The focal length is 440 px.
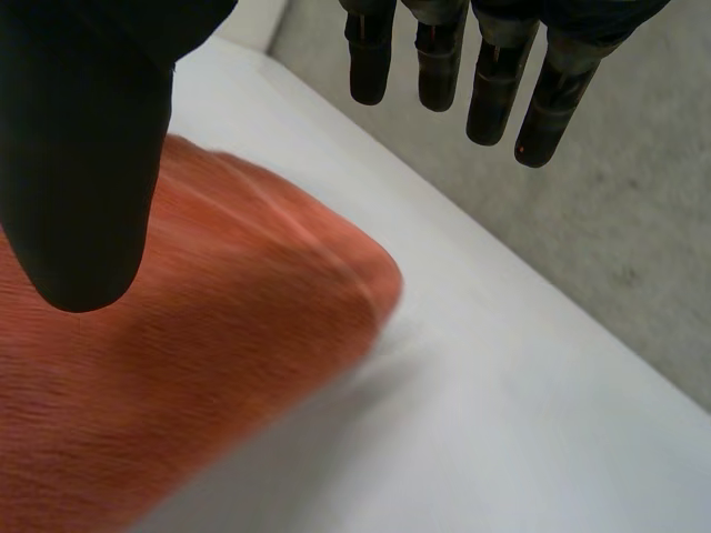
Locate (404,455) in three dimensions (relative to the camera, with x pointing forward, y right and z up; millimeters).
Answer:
(222, 27, -98)

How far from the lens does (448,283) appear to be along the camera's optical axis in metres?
0.419

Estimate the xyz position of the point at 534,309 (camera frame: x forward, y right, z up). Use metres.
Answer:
(0.498, 0.209, -0.053)

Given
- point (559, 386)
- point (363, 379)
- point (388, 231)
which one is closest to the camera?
point (363, 379)

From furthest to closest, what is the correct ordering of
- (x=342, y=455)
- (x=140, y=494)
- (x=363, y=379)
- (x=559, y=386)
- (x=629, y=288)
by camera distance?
(x=629, y=288)
(x=559, y=386)
(x=363, y=379)
(x=342, y=455)
(x=140, y=494)

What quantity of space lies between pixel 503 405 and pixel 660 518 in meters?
0.127

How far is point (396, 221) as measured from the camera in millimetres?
482

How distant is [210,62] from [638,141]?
1.902 feet

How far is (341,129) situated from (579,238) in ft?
1.291

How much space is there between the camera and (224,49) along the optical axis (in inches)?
28.88

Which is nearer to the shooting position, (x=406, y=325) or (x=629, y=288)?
(x=406, y=325)

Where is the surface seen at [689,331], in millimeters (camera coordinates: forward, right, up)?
(543, 424, -86)

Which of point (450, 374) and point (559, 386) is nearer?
point (450, 374)

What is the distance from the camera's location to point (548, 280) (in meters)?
0.636

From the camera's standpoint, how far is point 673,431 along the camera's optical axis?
16.84 inches

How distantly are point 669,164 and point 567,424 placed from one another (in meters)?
0.399

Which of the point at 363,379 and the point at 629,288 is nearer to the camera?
the point at 363,379

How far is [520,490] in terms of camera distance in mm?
244

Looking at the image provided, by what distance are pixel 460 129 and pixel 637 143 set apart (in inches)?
9.57

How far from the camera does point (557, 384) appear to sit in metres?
0.371

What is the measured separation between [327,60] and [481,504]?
0.800 meters

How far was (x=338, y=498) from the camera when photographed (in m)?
0.184

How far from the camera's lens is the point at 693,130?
0.521 meters
